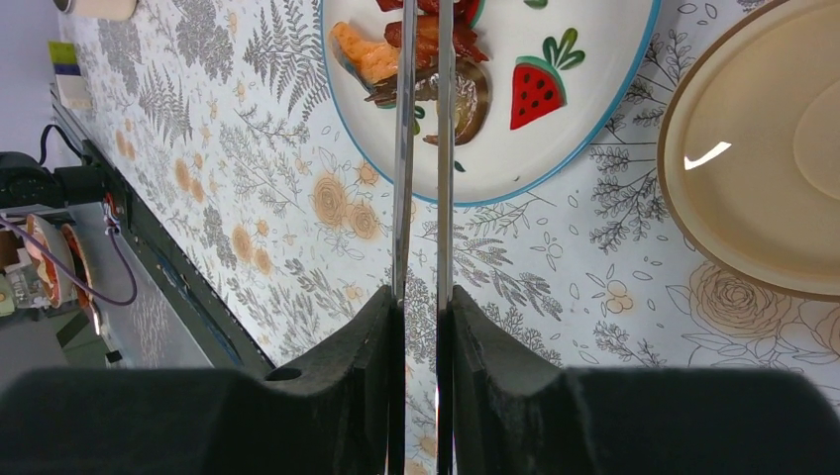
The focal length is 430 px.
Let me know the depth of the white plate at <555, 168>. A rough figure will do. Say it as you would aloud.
Two hundred two millimetres.
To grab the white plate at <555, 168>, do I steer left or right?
Right.
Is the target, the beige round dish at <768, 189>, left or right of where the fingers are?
Right.
